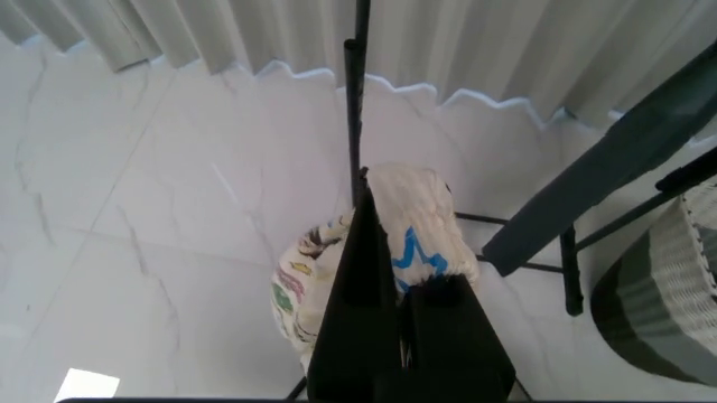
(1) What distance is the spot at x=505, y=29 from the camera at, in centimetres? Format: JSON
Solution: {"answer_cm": 117.7}
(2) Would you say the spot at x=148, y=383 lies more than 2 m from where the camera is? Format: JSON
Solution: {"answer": false}
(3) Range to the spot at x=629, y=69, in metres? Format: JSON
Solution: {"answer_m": 1.182}
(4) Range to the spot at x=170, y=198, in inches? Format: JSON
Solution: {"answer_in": 49.6}
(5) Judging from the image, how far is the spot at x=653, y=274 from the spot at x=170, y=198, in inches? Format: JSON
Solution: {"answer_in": 56.2}
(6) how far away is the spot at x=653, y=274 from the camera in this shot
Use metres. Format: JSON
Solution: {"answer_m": 0.859}
